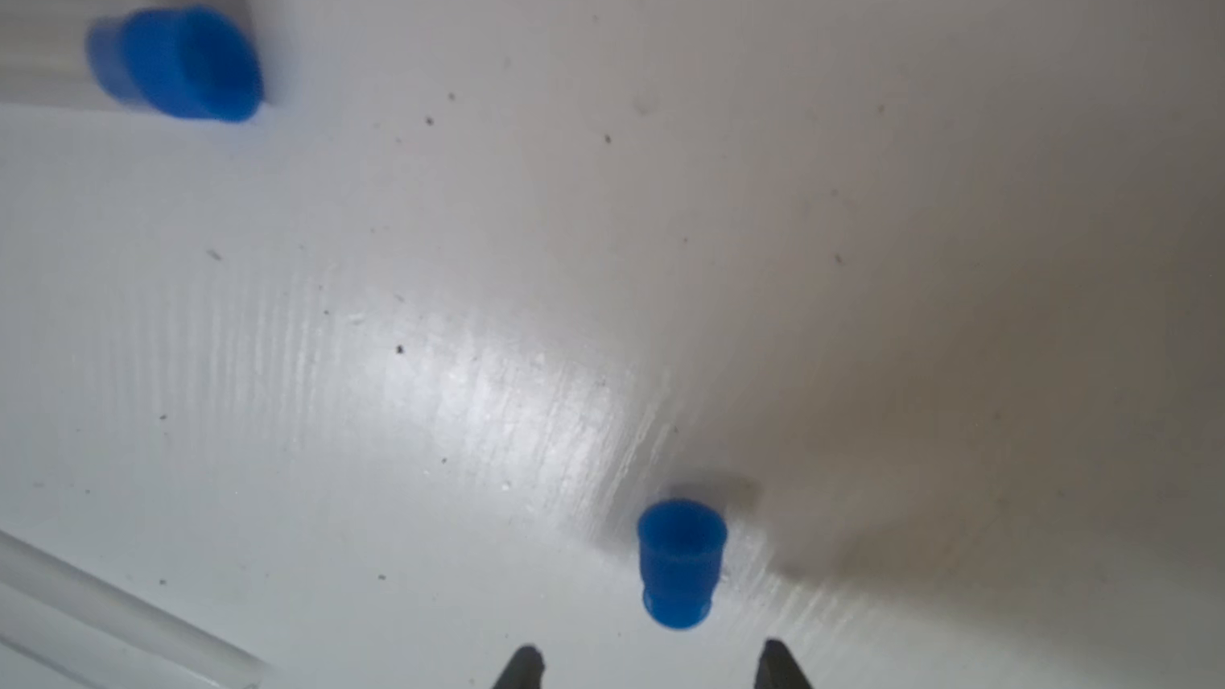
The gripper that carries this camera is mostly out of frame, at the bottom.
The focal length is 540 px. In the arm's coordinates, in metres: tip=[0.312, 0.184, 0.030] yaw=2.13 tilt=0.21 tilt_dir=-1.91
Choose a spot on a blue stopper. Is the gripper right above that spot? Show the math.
Blue stopper: pixel (681, 530)
Where the gripper would land: (650, 619)
Gap right in the picture ≈ 0.006 m
Gap up in the picture ≈ 0.017 m
Picture right, in the arm's axes = (cos(yaw), sin(yaw)) = (cos(2.13), sin(2.13)) = (-0.531, 0.848)
Picture up, in the arm's axes = (-sin(yaw), cos(yaw)) = (-0.848, -0.531)
Move = gap right * picture right + gap up * picture up = 0.006 * (-0.531, 0.848) + 0.017 * (-0.848, -0.531) = (-0.018, -0.004) m
Goal = tip + move = (0.312, 0.184) + (-0.018, -0.004) = (0.294, 0.180) m
Distance to move = sqrt((-0.018)^2 + (-0.004)^2) = 0.018 m
Lined up (within 0.02 m)? 0.018 < 0.02, so yes
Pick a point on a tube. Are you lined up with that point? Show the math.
Tube: pixel (42, 40)
Where the gripper would land: (650, 619)
Gap right in the picture ≈ -0.113 m
Gap up in the picture ≈ 0.100 m
Picture right, in the arm's axes = (cos(yaw), sin(yaw)) = (cos(2.13), sin(2.13)) = (-0.531, 0.848)
Picture up, in the arm's axes = (-sin(yaw), cos(yaw)) = (-0.848, -0.531)
Move = gap right * picture right + gap up * picture up = -0.113 * (-0.531, 0.848) + 0.100 * (-0.848, -0.531) = (-0.025, -0.149) m
Goal = tip + move = (0.312, 0.184) + (-0.025, -0.149) = (0.287, 0.035) m
Distance to move = sqrt((-0.025)^2 + (-0.149)^2) = 0.151 m
Lined up (within 0.02 m)? 0.151 >= 0.02, so no
